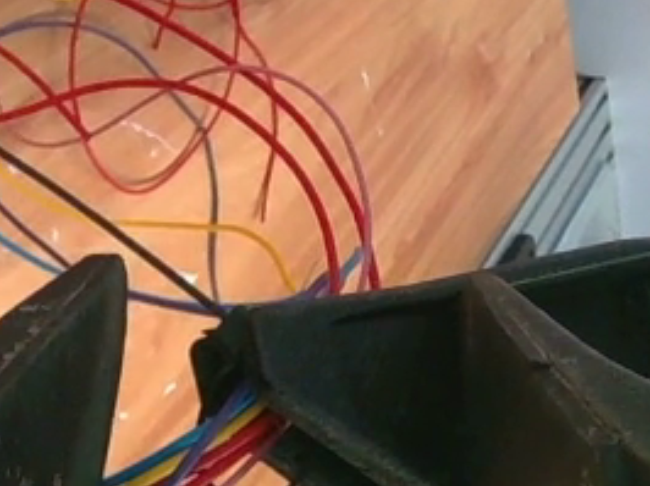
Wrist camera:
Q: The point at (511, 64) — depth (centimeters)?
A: About 64.8 cm.
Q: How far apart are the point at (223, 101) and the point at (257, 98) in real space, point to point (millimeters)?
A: ~45 mm
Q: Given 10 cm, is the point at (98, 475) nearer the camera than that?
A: No
